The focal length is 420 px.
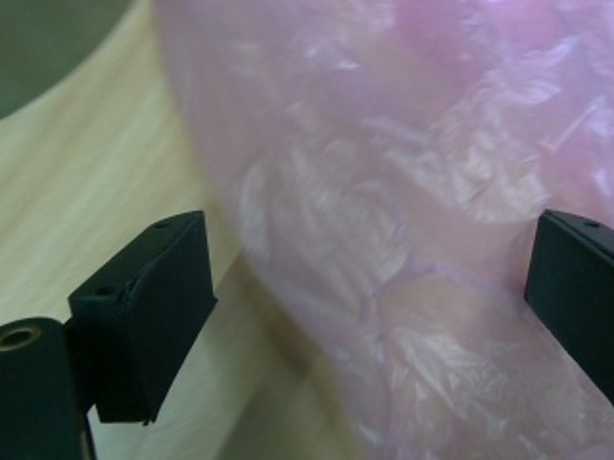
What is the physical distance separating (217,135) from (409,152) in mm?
47

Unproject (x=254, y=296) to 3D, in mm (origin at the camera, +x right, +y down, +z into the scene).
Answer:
(-11, 14, 90)

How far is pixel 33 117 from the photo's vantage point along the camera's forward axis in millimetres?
133

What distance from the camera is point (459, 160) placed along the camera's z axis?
95 millimetres

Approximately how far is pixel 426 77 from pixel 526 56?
0.100ft

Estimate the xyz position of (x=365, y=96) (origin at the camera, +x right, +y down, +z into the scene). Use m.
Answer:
(0.015, -0.033, 0.102)

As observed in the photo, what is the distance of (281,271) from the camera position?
9.0 cm

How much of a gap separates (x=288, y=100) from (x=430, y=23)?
0.049 meters

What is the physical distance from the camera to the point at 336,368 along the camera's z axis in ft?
0.271

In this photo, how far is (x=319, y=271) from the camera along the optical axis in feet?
0.290

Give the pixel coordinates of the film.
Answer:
[426, 192]

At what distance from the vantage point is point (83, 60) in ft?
0.460

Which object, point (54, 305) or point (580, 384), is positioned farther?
point (54, 305)

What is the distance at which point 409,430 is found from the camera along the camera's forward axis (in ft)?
0.253

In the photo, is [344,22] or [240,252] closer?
[240,252]

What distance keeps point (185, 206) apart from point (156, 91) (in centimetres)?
5.4

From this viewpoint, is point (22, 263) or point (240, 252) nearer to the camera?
point (240, 252)

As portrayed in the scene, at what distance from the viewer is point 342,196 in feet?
0.306
